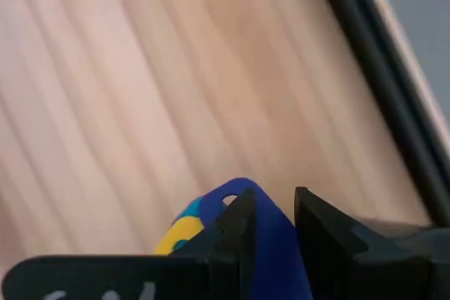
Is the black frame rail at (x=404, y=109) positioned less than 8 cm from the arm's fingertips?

No

